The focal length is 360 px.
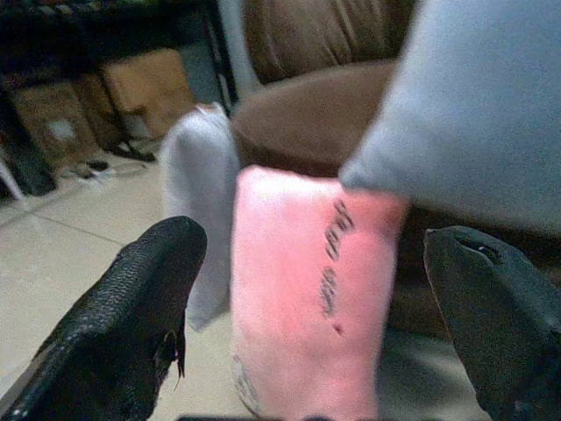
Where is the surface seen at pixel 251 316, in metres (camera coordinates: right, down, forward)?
(-0.045, 0.142, 0.482)

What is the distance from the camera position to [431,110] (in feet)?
0.84

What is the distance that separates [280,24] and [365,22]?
207 mm

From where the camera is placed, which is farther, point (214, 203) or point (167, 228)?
point (214, 203)

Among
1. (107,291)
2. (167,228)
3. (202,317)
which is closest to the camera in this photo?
(107,291)

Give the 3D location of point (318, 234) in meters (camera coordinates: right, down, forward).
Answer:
(0.038, 0.028, 0.410)

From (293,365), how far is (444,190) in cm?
28.6

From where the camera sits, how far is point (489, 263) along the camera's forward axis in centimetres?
7.6

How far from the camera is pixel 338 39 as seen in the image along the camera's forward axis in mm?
835

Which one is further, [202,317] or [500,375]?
[202,317]

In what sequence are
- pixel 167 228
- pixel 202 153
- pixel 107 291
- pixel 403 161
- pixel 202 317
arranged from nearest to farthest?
pixel 107 291 → pixel 167 228 → pixel 403 161 → pixel 202 153 → pixel 202 317

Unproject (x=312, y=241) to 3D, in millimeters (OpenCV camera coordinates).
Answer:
(32, 36, 414)

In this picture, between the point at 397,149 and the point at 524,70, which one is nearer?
the point at 524,70

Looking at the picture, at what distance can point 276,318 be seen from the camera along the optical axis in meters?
0.45

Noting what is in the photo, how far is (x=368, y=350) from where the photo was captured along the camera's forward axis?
422 millimetres

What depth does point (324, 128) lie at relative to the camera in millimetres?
492

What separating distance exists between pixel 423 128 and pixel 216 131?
468mm

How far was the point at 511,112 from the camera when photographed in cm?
23.3

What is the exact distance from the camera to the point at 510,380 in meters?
0.07

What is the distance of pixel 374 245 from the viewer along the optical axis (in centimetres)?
38.6

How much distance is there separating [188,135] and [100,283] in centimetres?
55.1

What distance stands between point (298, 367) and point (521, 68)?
1.238ft

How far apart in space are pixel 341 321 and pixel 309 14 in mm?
679
